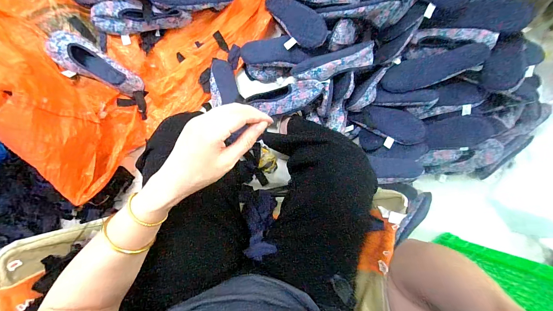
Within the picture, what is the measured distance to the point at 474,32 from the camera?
751mm

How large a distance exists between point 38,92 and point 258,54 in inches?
21.56

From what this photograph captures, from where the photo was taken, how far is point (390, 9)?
68.4cm

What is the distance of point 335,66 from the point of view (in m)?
0.690

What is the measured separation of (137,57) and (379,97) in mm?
774

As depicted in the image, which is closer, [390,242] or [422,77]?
[390,242]

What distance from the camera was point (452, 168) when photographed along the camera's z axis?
2.688 feet

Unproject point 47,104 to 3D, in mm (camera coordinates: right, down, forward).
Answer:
(-512, -113, 556)

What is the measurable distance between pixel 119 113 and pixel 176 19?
0.321 meters

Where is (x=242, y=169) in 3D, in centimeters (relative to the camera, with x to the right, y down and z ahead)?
(-11.0, 4.5, 79.4)

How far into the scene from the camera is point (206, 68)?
789 millimetres

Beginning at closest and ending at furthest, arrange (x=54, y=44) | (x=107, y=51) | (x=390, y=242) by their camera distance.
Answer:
(x=390, y=242) < (x=54, y=44) < (x=107, y=51)

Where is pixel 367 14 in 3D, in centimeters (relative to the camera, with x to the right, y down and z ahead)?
(25.4, -39.5, 69.8)

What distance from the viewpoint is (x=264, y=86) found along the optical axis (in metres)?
0.843

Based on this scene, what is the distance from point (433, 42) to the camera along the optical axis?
0.804 meters

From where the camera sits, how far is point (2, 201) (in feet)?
2.162

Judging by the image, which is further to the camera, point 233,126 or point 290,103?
point 290,103

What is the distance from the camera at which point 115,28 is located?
0.700m

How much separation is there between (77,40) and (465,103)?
1127 mm

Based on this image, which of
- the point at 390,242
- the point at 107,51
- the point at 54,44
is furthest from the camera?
the point at 107,51

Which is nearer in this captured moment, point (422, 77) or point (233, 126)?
point (233, 126)

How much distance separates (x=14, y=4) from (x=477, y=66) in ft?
4.376

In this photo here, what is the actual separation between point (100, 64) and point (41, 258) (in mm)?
549
